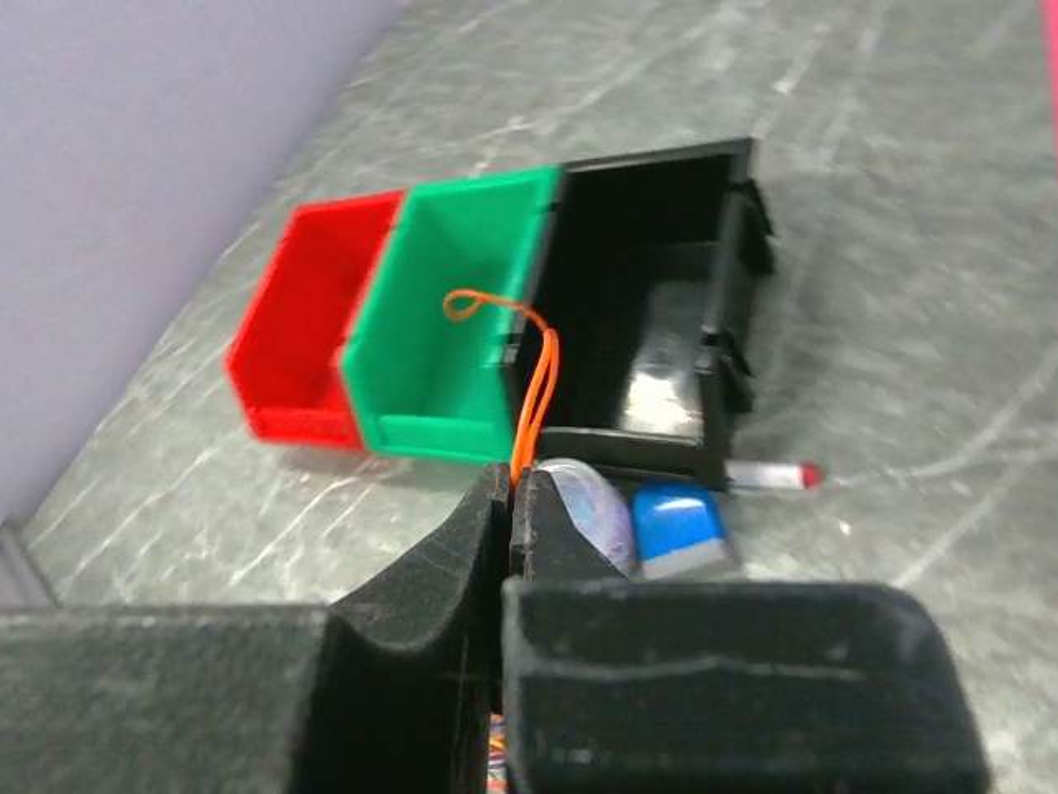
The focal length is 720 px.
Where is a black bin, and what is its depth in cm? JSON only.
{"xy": [655, 260], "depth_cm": 47.1}
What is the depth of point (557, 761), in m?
0.03
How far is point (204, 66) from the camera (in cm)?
70.1
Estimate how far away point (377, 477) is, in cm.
50.4
